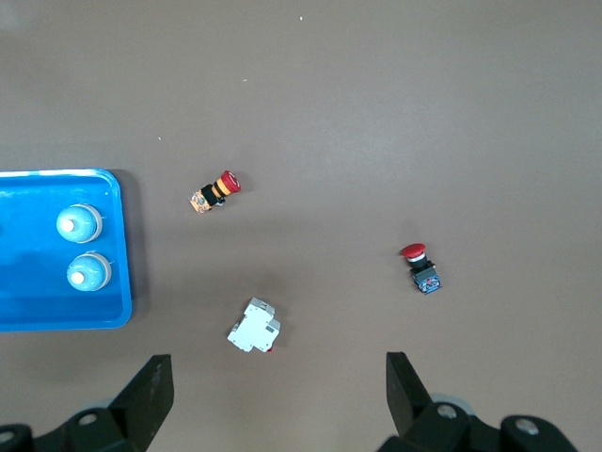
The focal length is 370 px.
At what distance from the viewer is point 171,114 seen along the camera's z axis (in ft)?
1.916

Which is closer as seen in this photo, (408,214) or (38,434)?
(408,214)

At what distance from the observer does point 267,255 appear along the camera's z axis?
2.010 feet

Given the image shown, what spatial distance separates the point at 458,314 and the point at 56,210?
0.703 metres

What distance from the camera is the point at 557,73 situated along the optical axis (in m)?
0.564

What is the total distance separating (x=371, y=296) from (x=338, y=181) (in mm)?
202

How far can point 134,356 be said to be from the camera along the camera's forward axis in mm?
642

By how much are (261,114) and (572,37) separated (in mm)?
495

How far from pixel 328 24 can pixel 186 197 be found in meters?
0.354

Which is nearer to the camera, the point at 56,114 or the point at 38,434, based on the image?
the point at 56,114

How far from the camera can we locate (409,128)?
580mm

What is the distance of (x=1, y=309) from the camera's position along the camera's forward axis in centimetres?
63.1

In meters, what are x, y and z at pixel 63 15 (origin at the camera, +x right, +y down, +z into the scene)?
(-0.376, -0.332, 0.566)

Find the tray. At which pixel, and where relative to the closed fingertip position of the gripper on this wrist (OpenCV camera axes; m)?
[18,318], offset (-0.479, 0.097, 0.457)

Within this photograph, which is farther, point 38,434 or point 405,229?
point 38,434

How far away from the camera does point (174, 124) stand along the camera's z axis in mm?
586

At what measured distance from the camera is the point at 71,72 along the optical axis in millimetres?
577

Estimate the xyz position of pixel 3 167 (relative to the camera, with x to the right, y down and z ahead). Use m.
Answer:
(-0.499, -0.100, 0.600)
